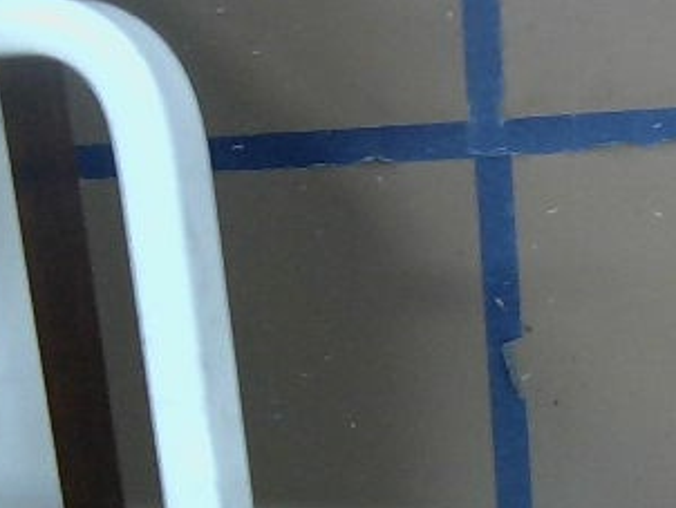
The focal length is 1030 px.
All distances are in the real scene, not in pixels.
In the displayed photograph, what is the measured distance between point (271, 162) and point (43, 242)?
0.378 ft

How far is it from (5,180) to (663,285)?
6.77 inches

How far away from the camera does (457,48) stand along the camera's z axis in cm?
26.7

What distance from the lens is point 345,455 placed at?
11.65 inches

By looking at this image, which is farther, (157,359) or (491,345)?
(491,345)

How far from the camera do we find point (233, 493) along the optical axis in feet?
0.46

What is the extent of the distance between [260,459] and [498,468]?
0.07 m

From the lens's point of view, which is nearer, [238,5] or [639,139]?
[639,139]

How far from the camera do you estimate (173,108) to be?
134 mm

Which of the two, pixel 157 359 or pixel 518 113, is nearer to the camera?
pixel 157 359

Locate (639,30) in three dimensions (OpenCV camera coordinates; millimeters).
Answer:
(76, -57, 254)

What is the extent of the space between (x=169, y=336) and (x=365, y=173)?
15.2cm

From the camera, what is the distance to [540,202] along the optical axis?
0.881ft

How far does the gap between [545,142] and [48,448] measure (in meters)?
0.15

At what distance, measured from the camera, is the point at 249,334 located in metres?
0.30

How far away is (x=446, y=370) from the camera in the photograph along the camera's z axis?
0.930 feet

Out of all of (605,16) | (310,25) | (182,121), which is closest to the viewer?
(182,121)

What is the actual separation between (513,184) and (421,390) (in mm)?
63

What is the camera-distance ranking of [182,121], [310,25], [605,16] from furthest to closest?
[310,25]
[605,16]
[182,121]

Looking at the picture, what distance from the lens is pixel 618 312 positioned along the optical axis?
0.27 metres

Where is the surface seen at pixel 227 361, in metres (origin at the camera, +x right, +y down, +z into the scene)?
(-0.014, 0.014, 0.138)

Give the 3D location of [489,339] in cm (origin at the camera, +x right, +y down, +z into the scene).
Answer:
(4.1, 2.3, 27.9)

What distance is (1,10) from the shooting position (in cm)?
13.8
